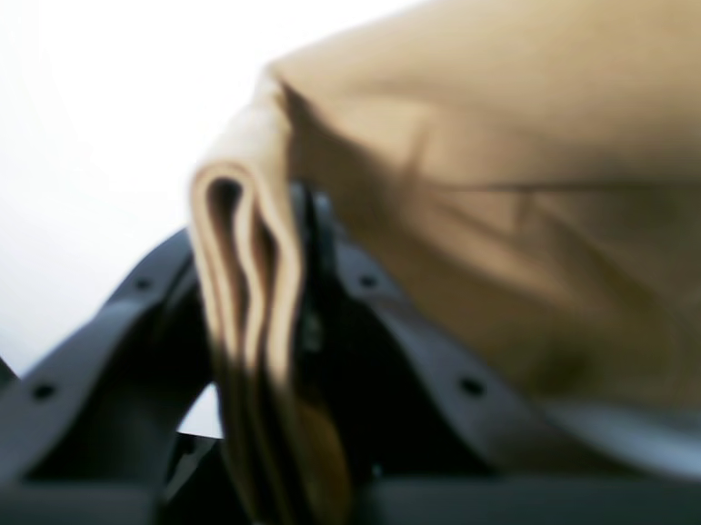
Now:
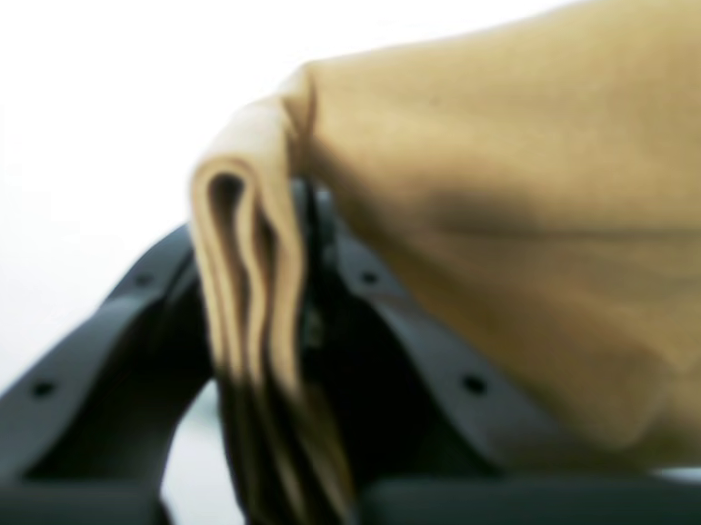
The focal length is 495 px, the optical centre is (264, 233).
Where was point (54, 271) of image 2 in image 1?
[124, 182]
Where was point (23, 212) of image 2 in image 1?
[92, 127]
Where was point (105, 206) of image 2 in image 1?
[159, 114]
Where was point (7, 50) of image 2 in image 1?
out of view
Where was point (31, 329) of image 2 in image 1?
[112, 240]
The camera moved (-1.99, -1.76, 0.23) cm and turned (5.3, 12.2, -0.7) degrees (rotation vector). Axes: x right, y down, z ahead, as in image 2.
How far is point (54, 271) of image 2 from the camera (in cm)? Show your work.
In image 1: (124, 182)
Lens distortion: small
Without the rotation = (124, 182) rotated by (-5.3, -12.2, 0.7) degrees = (2, 223)
Parallax in x = 2 - 54 = -52 px
Pixels from centre = 2 - 264 = -262 px
Depth = (focal length × move right - pixels from centre × move ahead) / parallax = (495 × (-1.99) - (-262) × 0.23) / (-52) = (-985.05 - (-60.26)) / (-52) = -924.79 / (-52) = 17.8 cm
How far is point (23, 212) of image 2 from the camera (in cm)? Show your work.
In image 1: (92, 127)
Lens distortion: small
Without the rotation = (92, 127) rotated by (-5.3, -12.2, 0.7) degrees = (-32, 163)
Parallax in x = -32 - 23 = -55 px
Pixels from centre = -32 - 264 = -296 px
Depth = (focal length × move right - pixels from centre × move ahead) / parallax = (495 × (-1.99) - (-296) × 0.23) / (-55) = (-985.05 - (-68.08)) / (-55) = -916.97 / (-55) = 16.7 cm
